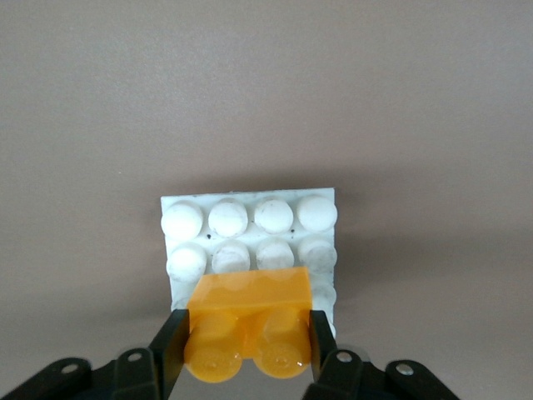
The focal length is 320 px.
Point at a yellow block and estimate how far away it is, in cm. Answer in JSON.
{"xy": [251, 314], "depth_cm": 14.9}
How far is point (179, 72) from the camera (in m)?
0.219
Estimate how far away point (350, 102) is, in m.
0.236
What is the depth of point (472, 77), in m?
0.241
